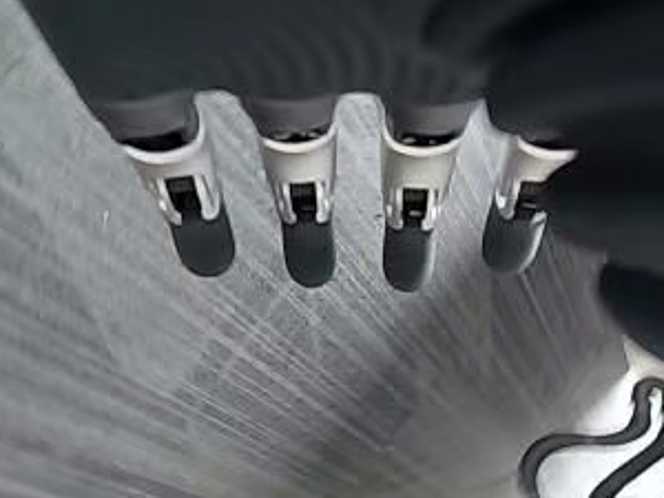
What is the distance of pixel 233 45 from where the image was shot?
0.276ft

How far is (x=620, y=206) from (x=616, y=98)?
1.1 centimetres

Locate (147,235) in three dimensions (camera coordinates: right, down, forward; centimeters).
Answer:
(-14.2, -0.7, 56.8)

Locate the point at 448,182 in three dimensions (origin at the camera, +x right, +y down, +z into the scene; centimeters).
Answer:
(2.9, -1.6, 17.7)

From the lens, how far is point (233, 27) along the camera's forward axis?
0.267 ft

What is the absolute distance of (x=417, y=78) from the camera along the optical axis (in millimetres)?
88

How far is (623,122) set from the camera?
2.46 inches

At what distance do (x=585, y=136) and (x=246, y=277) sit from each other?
1.885ft

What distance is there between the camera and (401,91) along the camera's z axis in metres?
0.094

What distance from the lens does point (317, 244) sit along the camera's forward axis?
0.690 feet

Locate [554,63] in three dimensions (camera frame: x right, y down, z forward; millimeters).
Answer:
(20, -17, 65)

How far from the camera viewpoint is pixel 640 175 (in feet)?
0.206

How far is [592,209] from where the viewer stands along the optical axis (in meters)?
0.070

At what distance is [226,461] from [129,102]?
0.621 meters

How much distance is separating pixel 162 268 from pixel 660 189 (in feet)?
1.791

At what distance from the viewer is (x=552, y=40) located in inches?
2.48
